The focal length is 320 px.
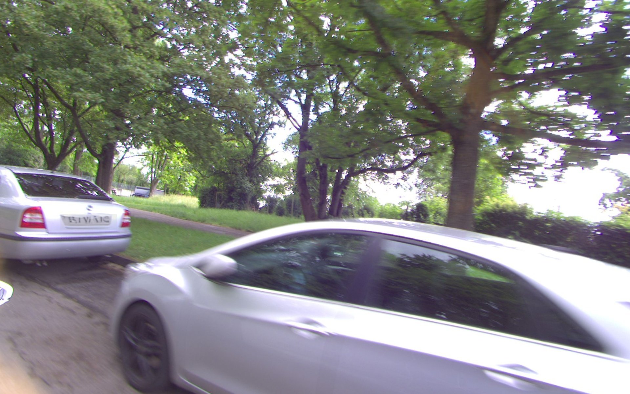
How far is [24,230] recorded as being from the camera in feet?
13.4

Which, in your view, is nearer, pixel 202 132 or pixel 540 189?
pixel 540 189

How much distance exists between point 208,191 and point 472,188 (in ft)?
85.2

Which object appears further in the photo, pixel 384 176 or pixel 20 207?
pixel 384 176

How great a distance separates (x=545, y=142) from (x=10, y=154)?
49502 mm

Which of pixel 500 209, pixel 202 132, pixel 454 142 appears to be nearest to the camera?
pixel 454 142

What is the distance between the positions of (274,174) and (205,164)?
21947 mm

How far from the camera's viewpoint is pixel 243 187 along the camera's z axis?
25.4 meters

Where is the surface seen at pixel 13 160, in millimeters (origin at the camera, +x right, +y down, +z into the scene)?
(-34642, -5006, 37015)

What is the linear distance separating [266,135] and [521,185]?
22.4 meters

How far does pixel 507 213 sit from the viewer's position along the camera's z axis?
44.6 feet

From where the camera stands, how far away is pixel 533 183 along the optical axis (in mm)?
6101

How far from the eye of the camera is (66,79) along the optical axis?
7.20 m

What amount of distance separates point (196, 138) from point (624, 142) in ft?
31.7

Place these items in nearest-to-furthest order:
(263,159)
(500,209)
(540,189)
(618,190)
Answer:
(540,189) → (500,209) → (618,190) → (263,159)

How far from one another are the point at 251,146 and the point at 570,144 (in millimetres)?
24722

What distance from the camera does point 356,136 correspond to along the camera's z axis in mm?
7025

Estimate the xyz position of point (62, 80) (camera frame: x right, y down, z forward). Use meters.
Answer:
(-5.62, -2.66, 7.17)

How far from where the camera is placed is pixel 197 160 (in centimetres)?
1380

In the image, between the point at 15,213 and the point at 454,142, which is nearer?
the point at 15,213

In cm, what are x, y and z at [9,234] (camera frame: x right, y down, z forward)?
(-387, 35, 408)

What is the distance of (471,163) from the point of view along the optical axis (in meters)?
5.38

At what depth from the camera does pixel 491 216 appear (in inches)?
552
